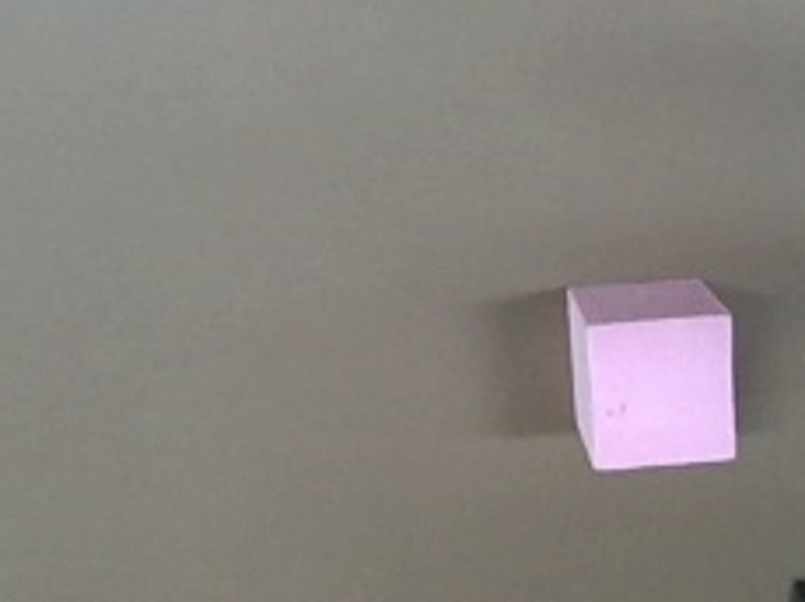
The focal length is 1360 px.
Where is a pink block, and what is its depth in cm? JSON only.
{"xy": [656, 404], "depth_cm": 55.6}
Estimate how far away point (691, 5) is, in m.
0.590
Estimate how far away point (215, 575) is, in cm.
62.2
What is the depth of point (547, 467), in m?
0.622
